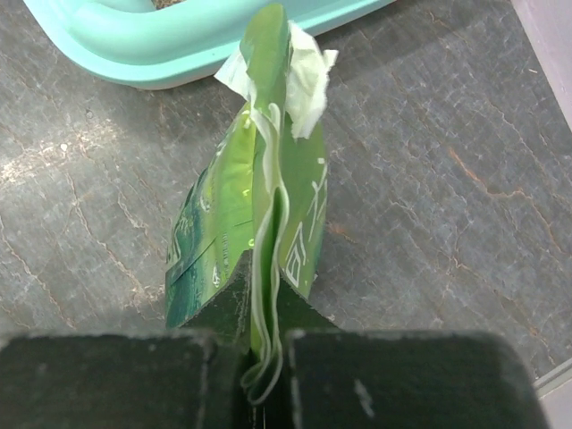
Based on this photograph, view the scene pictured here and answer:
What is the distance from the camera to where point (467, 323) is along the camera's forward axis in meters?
0.453

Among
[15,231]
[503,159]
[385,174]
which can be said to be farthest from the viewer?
[503,159]

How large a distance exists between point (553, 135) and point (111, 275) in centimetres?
54.4

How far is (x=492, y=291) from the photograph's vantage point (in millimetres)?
462

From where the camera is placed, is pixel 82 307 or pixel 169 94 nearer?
pixel 82 307

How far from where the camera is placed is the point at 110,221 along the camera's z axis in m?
0.374

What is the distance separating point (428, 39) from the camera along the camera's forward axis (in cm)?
46.5

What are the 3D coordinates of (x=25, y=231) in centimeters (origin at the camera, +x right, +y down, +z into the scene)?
(-25.2, 1.7, 35.6)

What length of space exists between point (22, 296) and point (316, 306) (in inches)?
11.52

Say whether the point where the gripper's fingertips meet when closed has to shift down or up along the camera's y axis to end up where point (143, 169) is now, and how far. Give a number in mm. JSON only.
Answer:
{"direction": "up", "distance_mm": 64}

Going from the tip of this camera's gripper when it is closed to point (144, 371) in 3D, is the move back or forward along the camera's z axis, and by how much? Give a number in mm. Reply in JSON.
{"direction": "back", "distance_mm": 118}

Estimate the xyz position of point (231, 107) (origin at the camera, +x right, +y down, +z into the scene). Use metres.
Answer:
(-0.059, -0.114, 0.407)

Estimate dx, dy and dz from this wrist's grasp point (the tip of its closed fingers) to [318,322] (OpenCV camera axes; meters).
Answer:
(0.018, 0.005, -0.065)

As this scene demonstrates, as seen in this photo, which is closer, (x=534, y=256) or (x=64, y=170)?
(x=64, y=170)

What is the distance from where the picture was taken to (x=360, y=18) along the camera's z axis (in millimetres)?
447

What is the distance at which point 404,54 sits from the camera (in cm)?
45.7

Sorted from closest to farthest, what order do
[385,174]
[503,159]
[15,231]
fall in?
[15,231] < [385,174] < [503,159]

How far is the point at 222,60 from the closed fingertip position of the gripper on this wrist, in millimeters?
222

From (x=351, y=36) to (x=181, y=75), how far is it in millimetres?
228

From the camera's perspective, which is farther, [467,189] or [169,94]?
[467,189]

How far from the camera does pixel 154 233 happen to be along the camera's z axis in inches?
15.06

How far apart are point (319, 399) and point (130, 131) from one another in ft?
1.314

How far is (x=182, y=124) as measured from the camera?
39.5cm

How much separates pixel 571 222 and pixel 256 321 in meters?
0.544

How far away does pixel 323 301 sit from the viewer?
417 millimetres

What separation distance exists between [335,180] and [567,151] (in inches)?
12.15

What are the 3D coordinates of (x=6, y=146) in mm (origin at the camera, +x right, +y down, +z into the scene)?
(-272, -67, 357)
